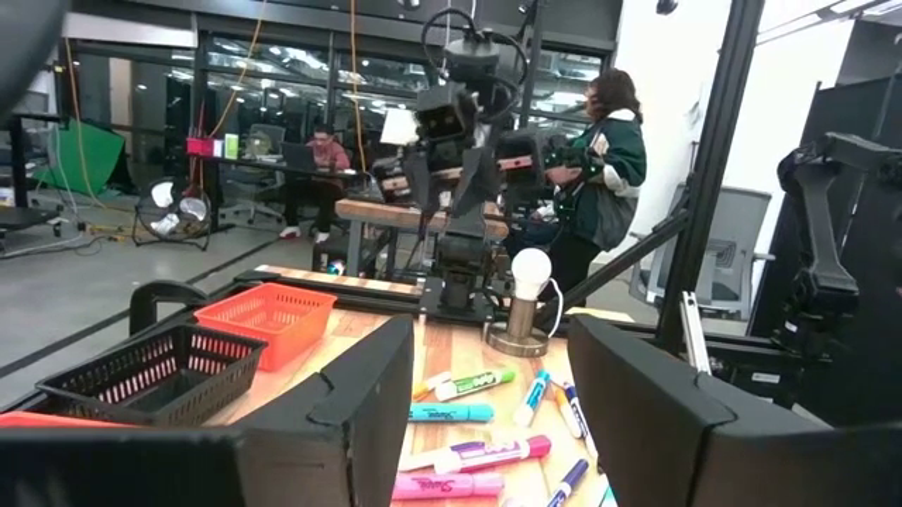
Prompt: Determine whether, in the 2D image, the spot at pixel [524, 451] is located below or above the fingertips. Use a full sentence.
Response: The spot at pixel [524, 451] appears below the fingertips in the 2D image.

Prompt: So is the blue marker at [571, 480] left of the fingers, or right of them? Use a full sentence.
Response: With the gripper as reference, the blue marker at [571, 480] sits to the right.

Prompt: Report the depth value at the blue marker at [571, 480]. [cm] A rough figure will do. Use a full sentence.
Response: The blue marker at [571, 480] is at a depth of 40 cm.

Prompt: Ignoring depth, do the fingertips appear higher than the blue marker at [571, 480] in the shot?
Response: Yes.

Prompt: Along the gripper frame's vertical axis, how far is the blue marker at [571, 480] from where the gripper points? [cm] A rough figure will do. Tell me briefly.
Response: Move the gripper 27 cm down.

